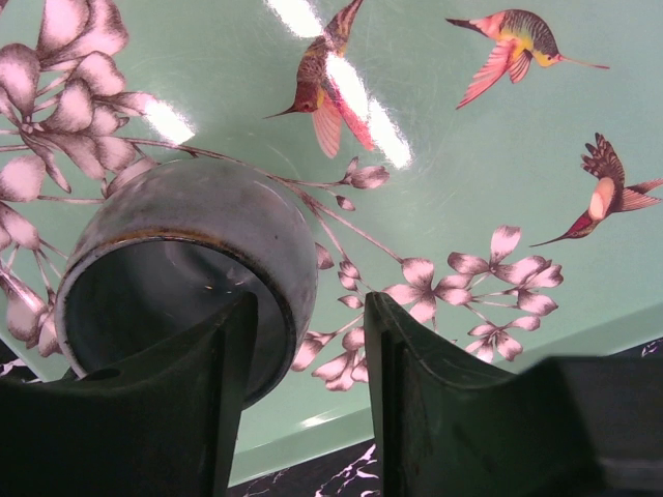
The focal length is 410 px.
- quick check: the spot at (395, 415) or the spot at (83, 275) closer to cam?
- The spot at (395, 415).
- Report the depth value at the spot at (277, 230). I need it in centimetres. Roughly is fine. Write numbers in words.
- Fourteen centimetres.
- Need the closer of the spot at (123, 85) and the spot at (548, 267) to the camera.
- The spot at (123, 85).
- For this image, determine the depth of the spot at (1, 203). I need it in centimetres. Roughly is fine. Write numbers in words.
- Twenty centimetres.
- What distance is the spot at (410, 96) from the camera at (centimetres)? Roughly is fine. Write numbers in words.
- Nineteen centimetres.
